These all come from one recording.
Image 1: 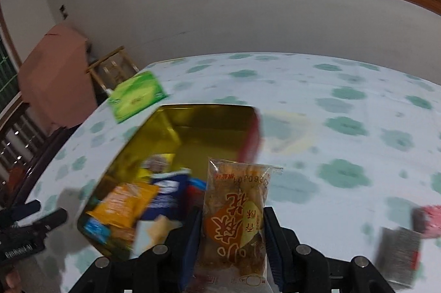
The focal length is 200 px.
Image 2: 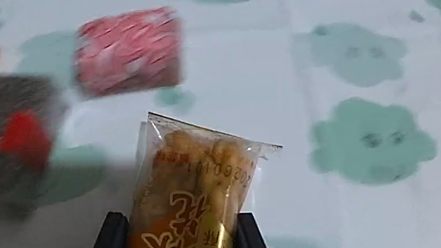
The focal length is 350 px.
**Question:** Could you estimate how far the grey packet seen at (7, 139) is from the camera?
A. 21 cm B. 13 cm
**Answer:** B

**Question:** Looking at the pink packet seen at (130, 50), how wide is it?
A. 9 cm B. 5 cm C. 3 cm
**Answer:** B

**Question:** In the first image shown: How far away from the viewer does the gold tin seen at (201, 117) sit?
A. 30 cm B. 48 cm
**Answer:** A

